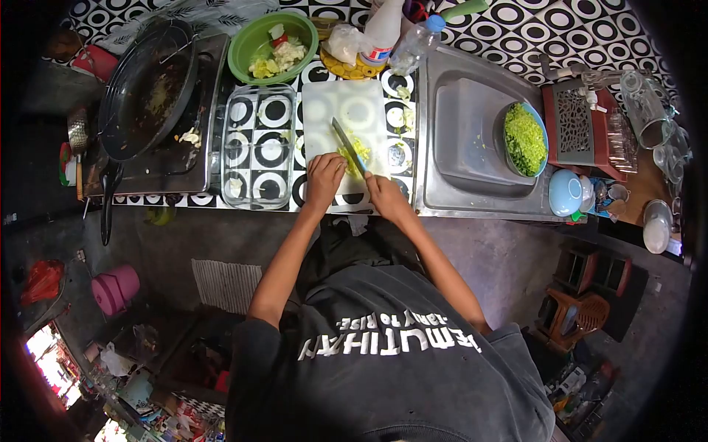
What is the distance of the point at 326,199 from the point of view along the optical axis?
48.2 cm

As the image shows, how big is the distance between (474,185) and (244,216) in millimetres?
1283

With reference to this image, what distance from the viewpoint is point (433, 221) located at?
140.2 centimetres

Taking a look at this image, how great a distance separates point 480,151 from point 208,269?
65.31 inches

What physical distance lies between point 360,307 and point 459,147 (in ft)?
1.513

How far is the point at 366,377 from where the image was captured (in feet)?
0.577

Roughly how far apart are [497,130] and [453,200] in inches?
9.01

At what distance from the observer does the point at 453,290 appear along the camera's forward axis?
351 mm

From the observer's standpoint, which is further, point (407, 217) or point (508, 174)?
point (508, 174)

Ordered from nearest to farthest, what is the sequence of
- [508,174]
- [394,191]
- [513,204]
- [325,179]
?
[394,191] → [325,179] → [508,174] → [513,204]

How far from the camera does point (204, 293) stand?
1.333m

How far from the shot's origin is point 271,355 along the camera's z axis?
0.831 feet

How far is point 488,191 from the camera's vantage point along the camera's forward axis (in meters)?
0.592

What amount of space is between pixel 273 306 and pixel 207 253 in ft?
4.166

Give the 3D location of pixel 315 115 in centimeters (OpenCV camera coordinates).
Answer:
(-8.8, -23.5, 50.4)

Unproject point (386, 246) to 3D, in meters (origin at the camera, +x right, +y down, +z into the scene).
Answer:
(0.086, 0.081, 0.563)

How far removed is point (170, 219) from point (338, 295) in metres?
1.479

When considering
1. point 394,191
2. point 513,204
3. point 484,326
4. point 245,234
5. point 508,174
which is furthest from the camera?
point 245,234

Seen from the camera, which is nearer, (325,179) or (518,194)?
(325,179)

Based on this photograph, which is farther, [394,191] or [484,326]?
[394,191]

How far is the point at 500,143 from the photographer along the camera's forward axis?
1.565 feet

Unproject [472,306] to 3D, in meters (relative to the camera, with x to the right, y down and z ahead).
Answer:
(0.215, 0.166, 0.340)

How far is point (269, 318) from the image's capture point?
32.7cm
